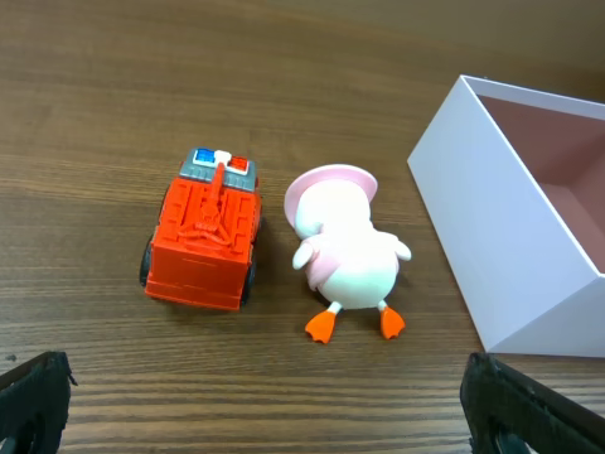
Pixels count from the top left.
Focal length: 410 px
### Depth to the spot at <351, 184>, please. Use metres. Reply in plain English.
Depth: 0.272 meters.

### Is the spot at <0, 270> further back in the scene than the spot at <117, 237>? True or false?
False

### Can you tell how far the spot at <518, 172> is from the camera, in metres? Reply in plain English.
It's 0.267 meters away.

